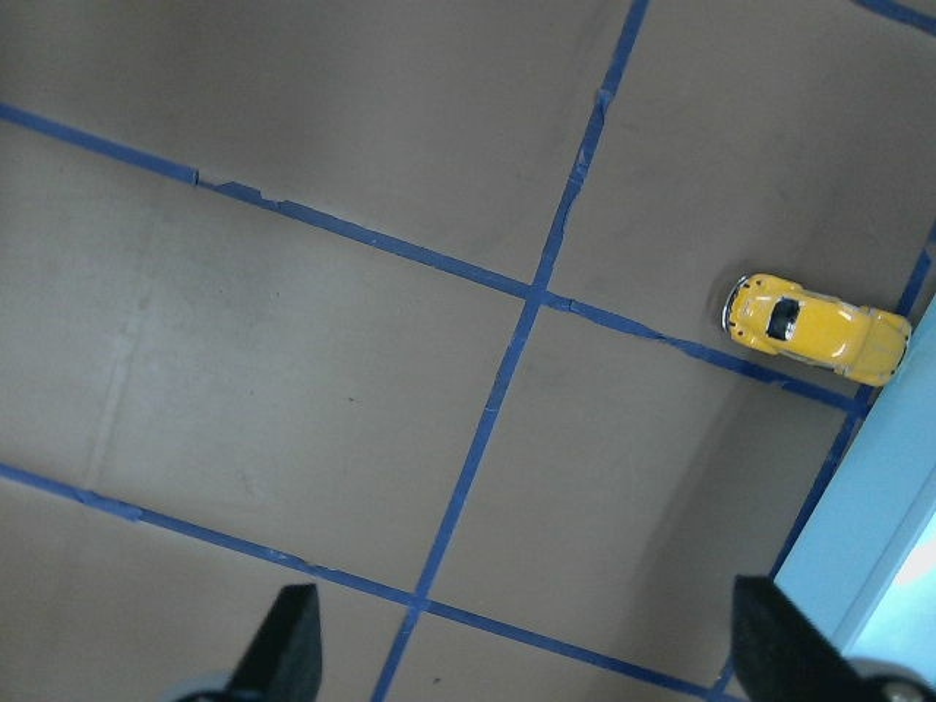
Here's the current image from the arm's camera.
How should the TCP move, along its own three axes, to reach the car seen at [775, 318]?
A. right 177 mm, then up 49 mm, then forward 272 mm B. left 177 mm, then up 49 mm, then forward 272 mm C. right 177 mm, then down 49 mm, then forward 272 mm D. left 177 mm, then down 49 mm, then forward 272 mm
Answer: A
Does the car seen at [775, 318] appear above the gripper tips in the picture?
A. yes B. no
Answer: A
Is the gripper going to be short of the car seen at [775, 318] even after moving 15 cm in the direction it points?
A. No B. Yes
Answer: B
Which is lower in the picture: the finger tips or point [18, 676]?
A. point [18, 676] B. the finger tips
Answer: A
